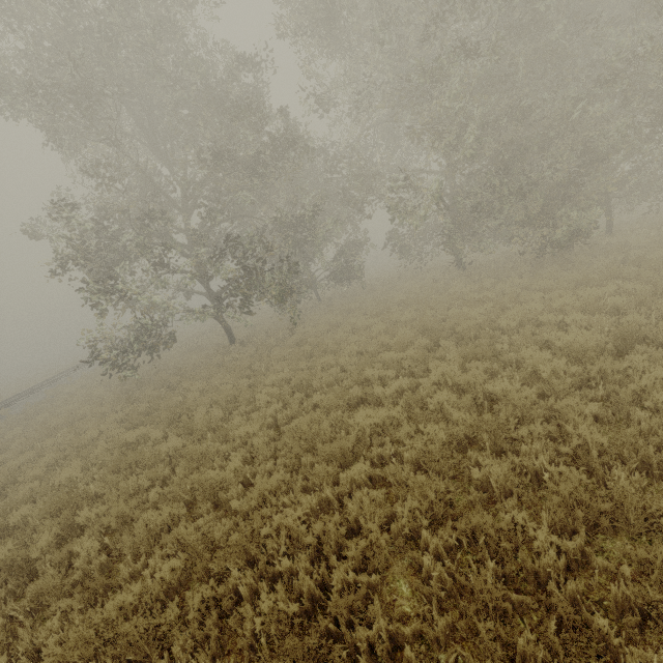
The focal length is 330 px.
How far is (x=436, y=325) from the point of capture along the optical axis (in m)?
11.6

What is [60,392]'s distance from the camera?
21422 mm

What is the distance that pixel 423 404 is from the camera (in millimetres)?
7000

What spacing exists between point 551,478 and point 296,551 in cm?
346

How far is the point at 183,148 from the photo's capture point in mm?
15562

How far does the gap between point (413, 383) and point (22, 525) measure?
9.12 metres

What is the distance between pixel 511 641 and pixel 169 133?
20.2m

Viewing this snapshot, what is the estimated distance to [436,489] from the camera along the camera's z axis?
457 centimetres

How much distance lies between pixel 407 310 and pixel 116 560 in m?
12.3

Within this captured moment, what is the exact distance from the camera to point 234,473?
21.5 feet

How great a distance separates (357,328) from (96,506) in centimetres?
1070

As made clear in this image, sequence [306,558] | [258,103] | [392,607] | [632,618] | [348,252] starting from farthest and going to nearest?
[348,252], [258,103], [306,558], [392,607], [632,618]

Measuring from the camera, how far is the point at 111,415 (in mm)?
11945

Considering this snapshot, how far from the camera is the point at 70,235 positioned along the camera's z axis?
12008 mm

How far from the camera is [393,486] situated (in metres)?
5.06

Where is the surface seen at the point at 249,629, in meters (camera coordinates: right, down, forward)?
(-0.89, 3.20, 3.57)

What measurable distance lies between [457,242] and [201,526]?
16.4m

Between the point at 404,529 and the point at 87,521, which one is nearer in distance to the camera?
the point at 404,529

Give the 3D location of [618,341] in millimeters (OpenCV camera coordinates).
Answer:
(5972, 204, 6887)

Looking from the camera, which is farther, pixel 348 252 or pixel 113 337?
pixel 348 252

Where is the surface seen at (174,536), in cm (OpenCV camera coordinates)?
(-251, 327, 530)

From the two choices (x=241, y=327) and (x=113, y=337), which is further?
(x=241, y=327)

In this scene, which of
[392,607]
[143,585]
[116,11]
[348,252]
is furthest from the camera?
[348,252]
